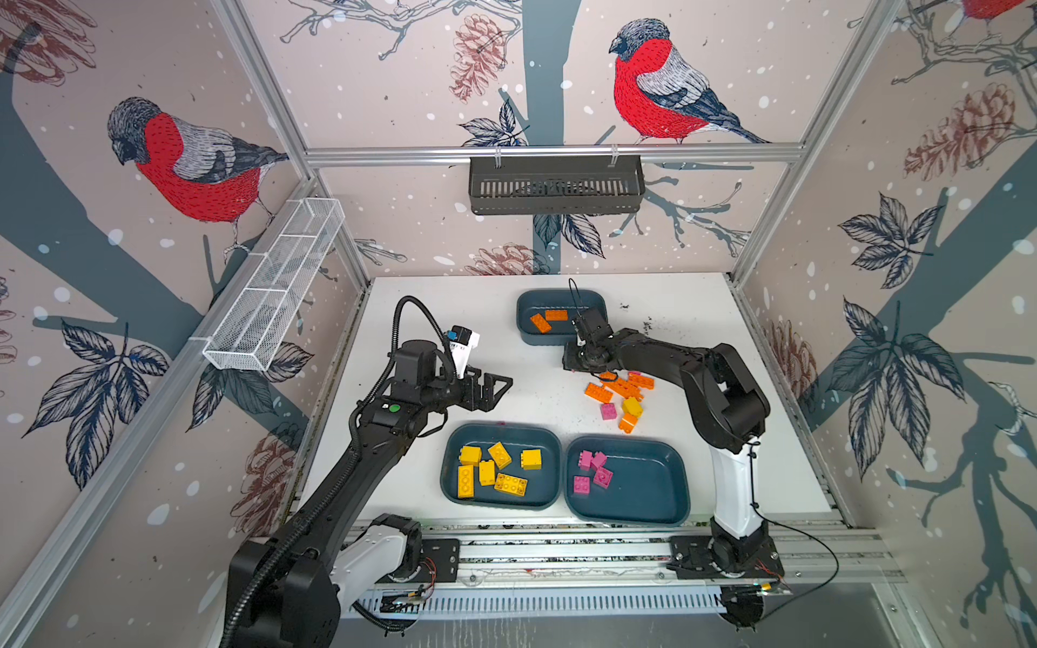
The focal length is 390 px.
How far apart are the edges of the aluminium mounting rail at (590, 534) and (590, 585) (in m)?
0.083
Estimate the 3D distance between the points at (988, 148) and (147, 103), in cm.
124.8
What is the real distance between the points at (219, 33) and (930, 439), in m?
1.453
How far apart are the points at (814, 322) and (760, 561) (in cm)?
55.3
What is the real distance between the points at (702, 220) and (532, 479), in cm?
85.3
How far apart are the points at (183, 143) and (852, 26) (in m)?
1.271
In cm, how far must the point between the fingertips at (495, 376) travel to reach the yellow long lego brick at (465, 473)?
23.5
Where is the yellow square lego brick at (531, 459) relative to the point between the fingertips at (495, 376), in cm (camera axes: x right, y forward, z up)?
7.4, 5.3, -18.8
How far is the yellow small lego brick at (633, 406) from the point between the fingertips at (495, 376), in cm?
35.9
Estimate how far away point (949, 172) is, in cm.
61.9
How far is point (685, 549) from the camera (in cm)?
74.9
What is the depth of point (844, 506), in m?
0.853
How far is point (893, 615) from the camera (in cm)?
69.2
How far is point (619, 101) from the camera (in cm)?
90.6
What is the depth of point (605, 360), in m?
0.761
